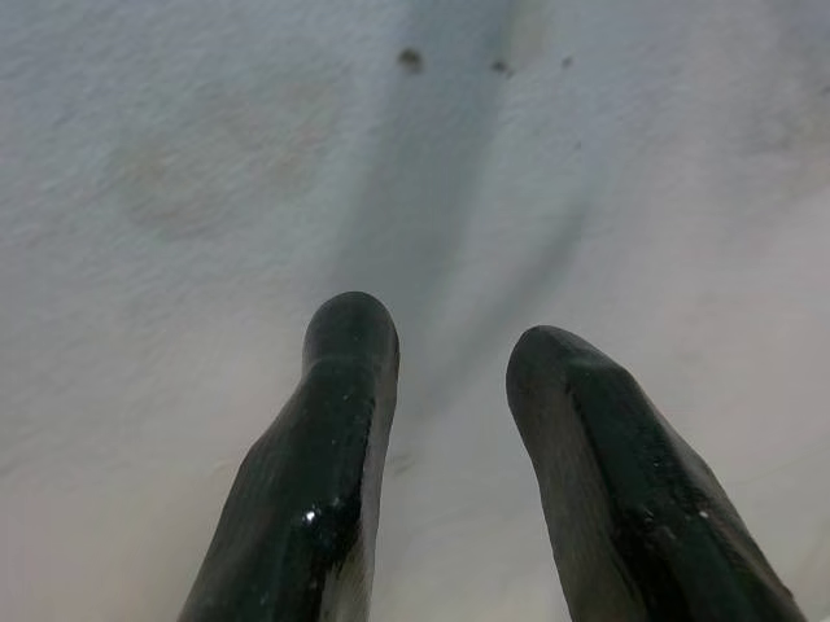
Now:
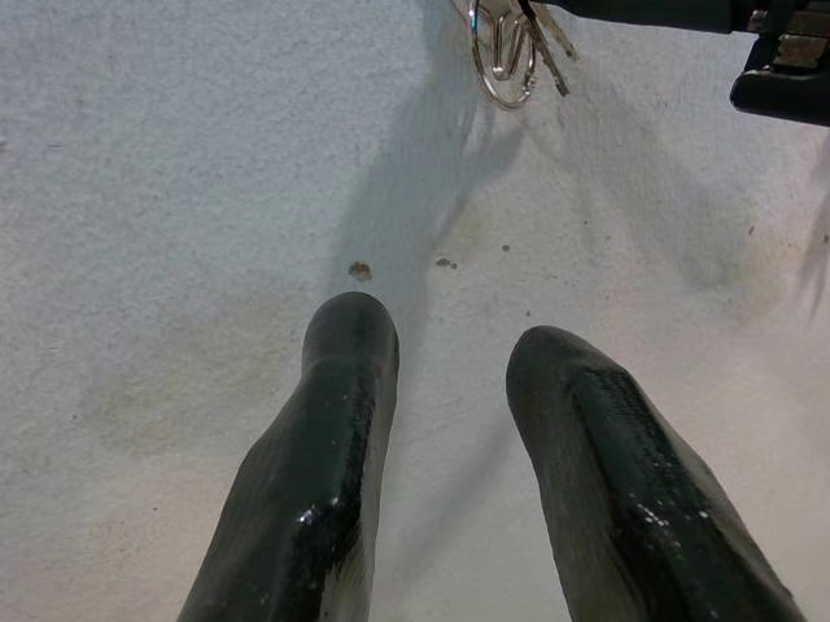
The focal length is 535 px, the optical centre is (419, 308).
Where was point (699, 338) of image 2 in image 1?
[747, 208]
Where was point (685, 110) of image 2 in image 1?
out of view
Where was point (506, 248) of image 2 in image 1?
[566, 62]
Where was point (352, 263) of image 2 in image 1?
[402, 49]
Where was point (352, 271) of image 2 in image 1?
[401, 60]
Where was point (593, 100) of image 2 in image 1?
out of view
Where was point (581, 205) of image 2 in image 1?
[654, 23]
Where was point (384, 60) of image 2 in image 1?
out of view
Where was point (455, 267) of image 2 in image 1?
[511, 76]
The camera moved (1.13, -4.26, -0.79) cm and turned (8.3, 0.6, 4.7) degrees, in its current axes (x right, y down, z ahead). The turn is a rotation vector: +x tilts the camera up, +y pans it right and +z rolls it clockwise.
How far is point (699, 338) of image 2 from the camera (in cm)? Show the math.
In image 1: (747, 208)
Lens distortion: small
Corrected for the turn = (747, 208) rotated by (-8.3, -0.6, -4.7) degrees = (727, 261)
Shift in y = 261 - 338 = -77 px
Pixels from centre = 261 - 308 = -47 px
Depth = (focal length * move down - pixels from centre * move ahead) / shift = (535 * (-4.26) - (-47) * (-0.79)) / (-77) = (-2279.1 - 37.13) / (-77) = -2316.23 / (-77) = 30.1 cm
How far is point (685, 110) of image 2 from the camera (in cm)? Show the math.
In image 1: out of view, so can't triangulate
Depth by eye: about 23.6 cm
